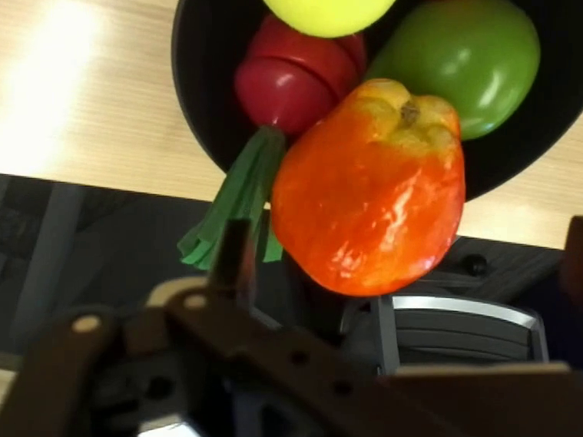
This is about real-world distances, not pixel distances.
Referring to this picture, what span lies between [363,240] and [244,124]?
3.54 inches

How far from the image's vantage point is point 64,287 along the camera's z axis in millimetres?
1497

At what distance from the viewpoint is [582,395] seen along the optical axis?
3.42 inches

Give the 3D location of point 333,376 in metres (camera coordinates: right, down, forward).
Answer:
(0.006, 0.024, 0.083)

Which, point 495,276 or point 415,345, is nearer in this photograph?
point 415,345

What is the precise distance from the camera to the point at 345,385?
0.083m

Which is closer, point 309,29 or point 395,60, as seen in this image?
point 309,29

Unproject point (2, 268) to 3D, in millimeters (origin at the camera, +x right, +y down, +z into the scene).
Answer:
(-910, 158, 1837)

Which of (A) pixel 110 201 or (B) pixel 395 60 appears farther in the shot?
(A) pixel 110 201

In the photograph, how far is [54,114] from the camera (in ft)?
1.003

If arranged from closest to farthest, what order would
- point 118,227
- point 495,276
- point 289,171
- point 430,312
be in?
point 289,171, point 430,312, point 118,227, point 495,276

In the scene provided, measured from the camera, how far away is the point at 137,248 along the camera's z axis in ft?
4.636

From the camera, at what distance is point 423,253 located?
8.37 inches

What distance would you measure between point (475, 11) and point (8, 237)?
1762 mm

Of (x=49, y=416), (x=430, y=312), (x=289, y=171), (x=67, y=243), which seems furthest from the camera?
(x=430, y=312)

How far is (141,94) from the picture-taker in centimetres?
29.9

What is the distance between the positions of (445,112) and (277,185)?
71 millimetres

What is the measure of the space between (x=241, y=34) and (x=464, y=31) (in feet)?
0.314

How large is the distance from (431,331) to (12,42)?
3.925ft

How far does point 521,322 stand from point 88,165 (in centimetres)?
129.2

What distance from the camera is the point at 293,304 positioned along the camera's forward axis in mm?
1478

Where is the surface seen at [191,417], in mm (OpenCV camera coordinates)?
(-20, 39, 113)

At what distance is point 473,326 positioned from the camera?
1349 millimetres
